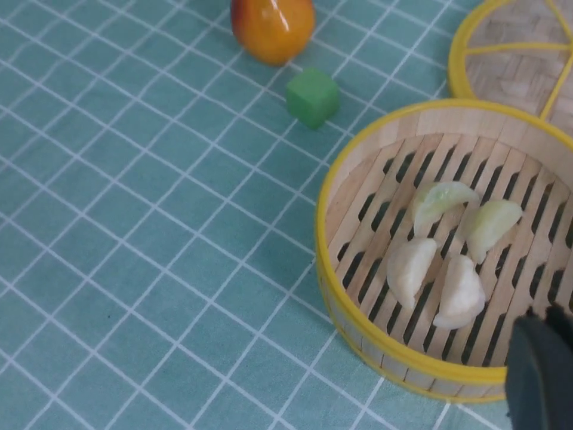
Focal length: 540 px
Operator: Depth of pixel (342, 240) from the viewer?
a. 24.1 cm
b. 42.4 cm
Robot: b. 42.4 cm
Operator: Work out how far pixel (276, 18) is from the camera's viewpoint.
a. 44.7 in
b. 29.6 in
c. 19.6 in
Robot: c. 19.6 in
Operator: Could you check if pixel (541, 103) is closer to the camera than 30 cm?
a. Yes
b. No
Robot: b. No
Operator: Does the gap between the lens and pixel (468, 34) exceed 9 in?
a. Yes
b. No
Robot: a. Yes
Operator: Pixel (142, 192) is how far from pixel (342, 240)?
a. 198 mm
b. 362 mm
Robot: a. 198 mm
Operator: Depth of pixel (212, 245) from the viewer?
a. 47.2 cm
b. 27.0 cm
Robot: a. 47.2 cm
